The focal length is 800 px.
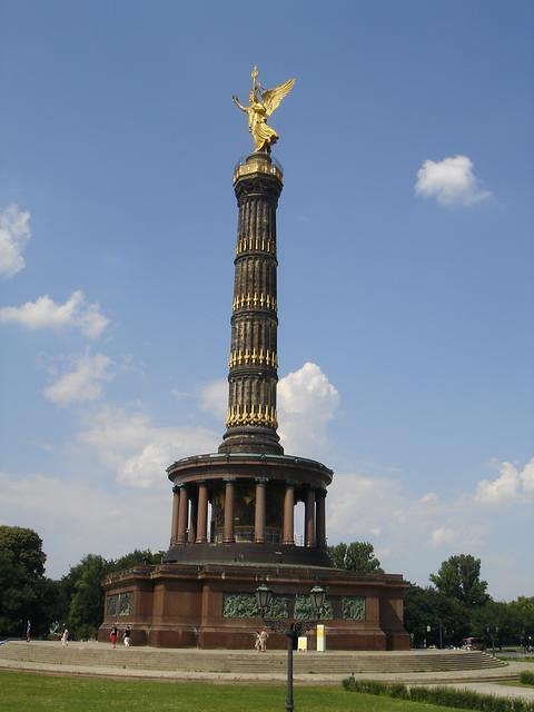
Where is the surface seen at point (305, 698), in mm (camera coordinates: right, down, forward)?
(1022, 9112, 21328)

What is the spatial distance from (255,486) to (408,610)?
32.0m

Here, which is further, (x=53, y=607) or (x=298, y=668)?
(x=53, y=607)

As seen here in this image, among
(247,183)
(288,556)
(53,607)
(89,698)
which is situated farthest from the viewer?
(53,607)

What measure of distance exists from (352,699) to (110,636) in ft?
61.4

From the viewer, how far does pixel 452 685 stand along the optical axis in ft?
83.3

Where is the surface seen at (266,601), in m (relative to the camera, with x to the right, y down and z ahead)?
(-0.01, 4.41, 14.41)

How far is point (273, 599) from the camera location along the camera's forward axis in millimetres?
35062

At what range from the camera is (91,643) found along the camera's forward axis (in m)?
38.8

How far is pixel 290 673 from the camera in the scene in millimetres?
13148

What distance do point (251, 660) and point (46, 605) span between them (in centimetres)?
3428

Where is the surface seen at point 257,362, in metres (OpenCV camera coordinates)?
(-0.53, 0.35, 45.19)

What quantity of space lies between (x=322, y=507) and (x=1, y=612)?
25.4m

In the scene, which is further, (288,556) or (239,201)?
(239,201)

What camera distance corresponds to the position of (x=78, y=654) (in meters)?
29.9

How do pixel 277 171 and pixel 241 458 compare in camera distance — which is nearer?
pixel 241 458

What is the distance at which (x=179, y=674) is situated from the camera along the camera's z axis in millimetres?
26359

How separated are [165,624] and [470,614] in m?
48.9

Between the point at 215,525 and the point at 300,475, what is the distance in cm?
551

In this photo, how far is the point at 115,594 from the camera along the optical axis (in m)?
40.8

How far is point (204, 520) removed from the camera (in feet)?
134

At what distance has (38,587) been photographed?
2276 inches

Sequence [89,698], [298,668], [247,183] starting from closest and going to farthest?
[89,698], [298,668], [247,183]
